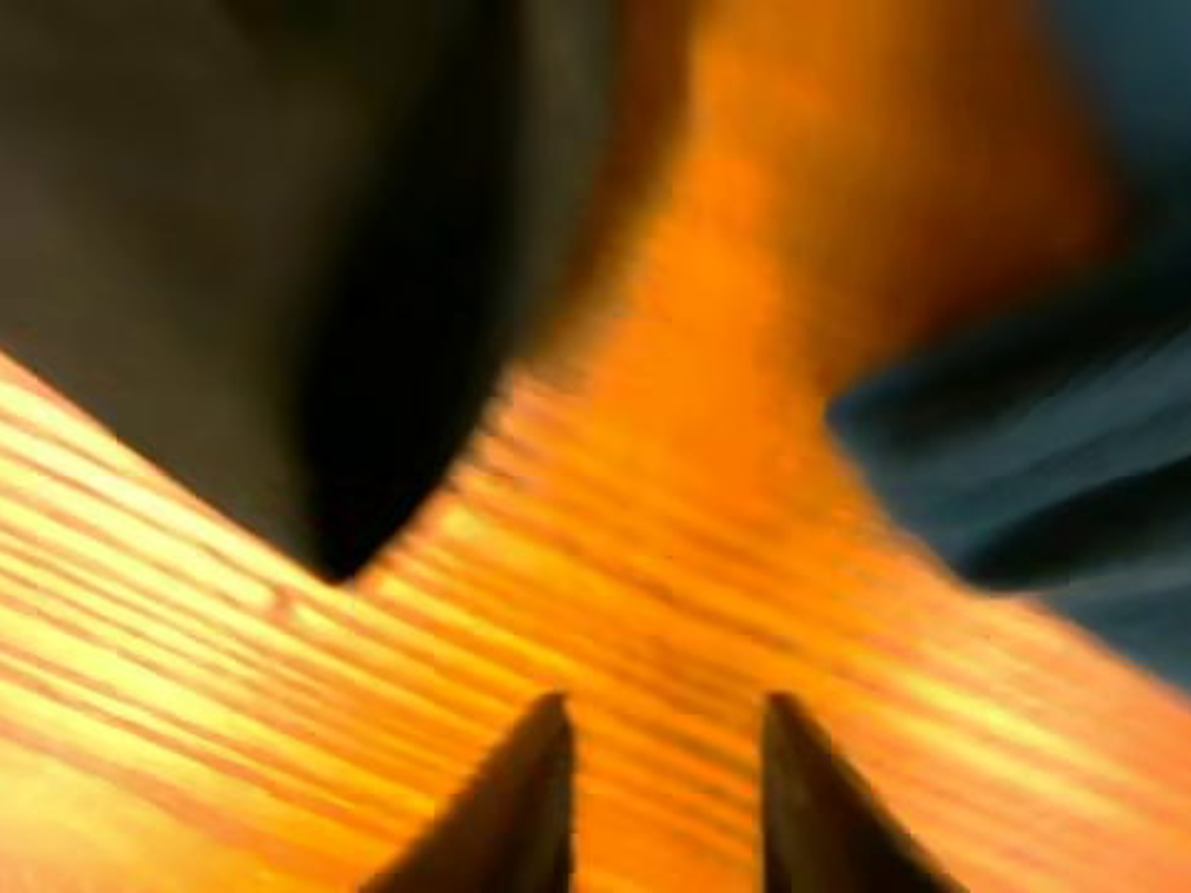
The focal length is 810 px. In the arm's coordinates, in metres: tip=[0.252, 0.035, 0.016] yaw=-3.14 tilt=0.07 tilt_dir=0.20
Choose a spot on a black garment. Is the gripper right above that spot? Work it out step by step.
Black garment: at (234, 197)
Spot straight below the gripper: (681, 586)
Offset right in the image ≈ -0.034 m
Offset up in the image ≈ 0.062 m
Image right, in the arm's axes = (cos(yaw), sin(yaw)) = (cos(-3.14), sin(-3.14)) = (-1.000, -0.002)
Image up, in the arm's axes = (-sin(yaw), cos(yaw)) = (0.002, -1.000)
Move = offset right * image right + offset up * image up = -0.034 * (-1.000, -0.002) + 0.062 * (0.002, -1.000) = (0.034, -0.062) m
Goal = tip + move = (0.252, 0.035) + (0.034, -0.062) = (0.286, -0.027) m
Length of the move = sqrt(0.034^2 + (-0.062)^2) = 0.071 m
Lined up (within 0.02 m)? 0.071 >= 0.02, so no
